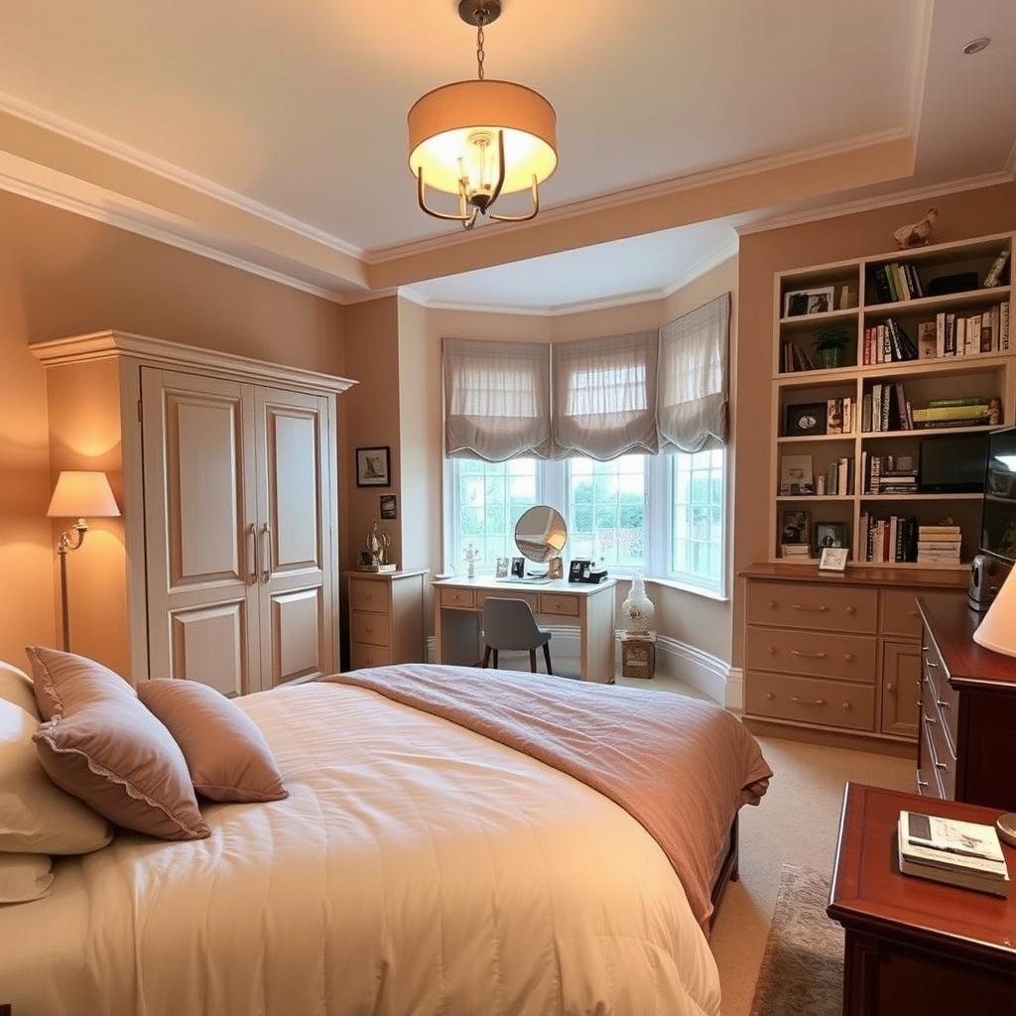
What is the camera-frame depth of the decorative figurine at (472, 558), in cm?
467.2
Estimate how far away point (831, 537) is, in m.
3.40
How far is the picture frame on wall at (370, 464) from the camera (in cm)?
457.8
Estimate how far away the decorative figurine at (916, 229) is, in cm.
301.0
